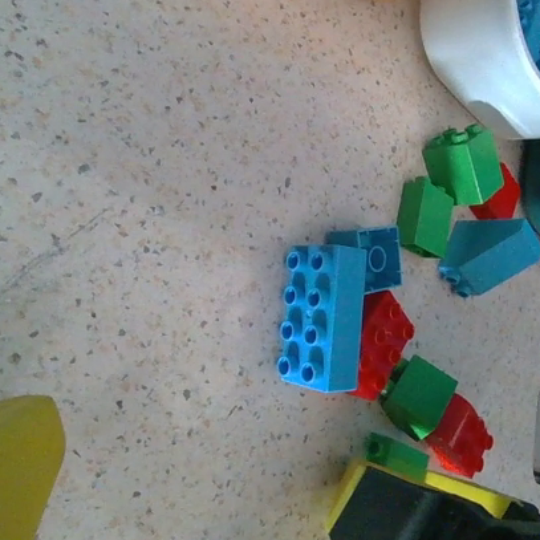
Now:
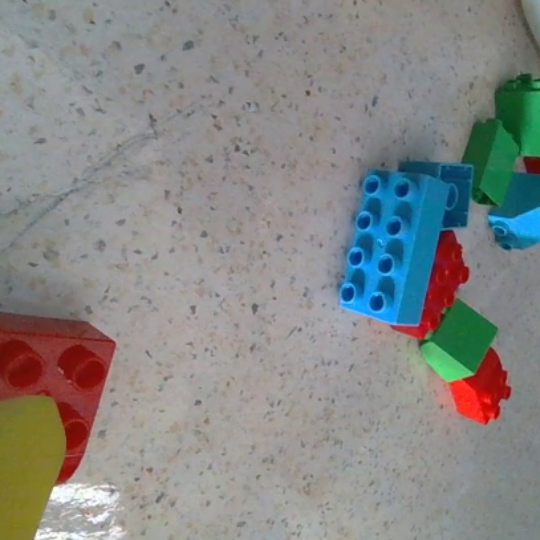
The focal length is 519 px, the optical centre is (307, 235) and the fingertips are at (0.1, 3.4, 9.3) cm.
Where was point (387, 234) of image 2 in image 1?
[310, 306]
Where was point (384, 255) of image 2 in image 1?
[309, 326]
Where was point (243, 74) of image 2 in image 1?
[143, 183]
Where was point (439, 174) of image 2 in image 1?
[359, 240]
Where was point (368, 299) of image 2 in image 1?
[300, 370]
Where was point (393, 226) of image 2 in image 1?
[313, 297]
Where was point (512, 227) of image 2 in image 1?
[464, 275]
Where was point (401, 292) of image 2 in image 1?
[329, 360]
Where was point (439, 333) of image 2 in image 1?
[396, 392]
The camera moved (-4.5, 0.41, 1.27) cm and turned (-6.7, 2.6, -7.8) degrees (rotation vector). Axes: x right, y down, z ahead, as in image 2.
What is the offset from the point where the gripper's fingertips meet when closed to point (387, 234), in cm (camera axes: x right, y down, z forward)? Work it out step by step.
In image 1: (310, 306)
Lens distortion: small
With the camera's turn undone = (310, 306) rotated by (6.7, -2.6, 7.8) degrees = (281, 243)
Disparity in x = 281 - 387 = -106 px
Pixels from centre = 281 - 307 = -26 px
Depth = (focal length · move right - pixels from centre · move ahead) / disparity = (519 · (-4.5) - (-26) · 1.27) / (-106) = (-2335.5 - (-33.02)) / (-106) = -2302.48 / (-106) = 21.7 cm
Right of the camera = (x - centre x) · depth / focal length = (387 - 307) · 21.7 / 519 = 3.3 cm
Down from the camera = (y - centre y) · depth / focal length = (234 - 235) · 21.7 / 519 = 0.0 cm
From the fingertips = (right, down, depth) - fingertips = (3.3, 0.0, 21.7) - (0.1, 3.4, 9.3) = (3.2, -3.4, 12.4) cm
Would closing now pinch that exact spot? no
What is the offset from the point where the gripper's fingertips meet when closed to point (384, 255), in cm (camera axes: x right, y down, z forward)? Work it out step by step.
In image 1: (309, 326)
Lens distortion: small
With the camera's turn undone = (309, 326) rotated by (6.7, -2.6, 7.8) degrees = (277, 263)
Disparity in x = 277 - 384 = -107 px
Pixels from centre = 277 - 307 = -30 px
Depth = (focal length · move right - pixels from centre · move ahead) / disparity = (519 · (-4.5) - (-30) · 1.27) / (-107) = (-2335.5 - (-38.1)) / (-107) = -2297.4 / (-107) = 21.5 cm
Right of the camera = (x - centre x) · depth / focal length = (384 - 307) · 21.5 / 519 = 3.2 cm
Down from the camera = (y - centre y) · depth / focal length = (255 - 235) · 21.5 / 519 = 0.8 cm
From the fingertips = (right, down, depth) - fingertips = (3.2, 0.8, 21.5) - (0.1, 3.4, 9.3) = (3.1, -2.6, 12.2) cm
Would closing now pinch that exact spot? no
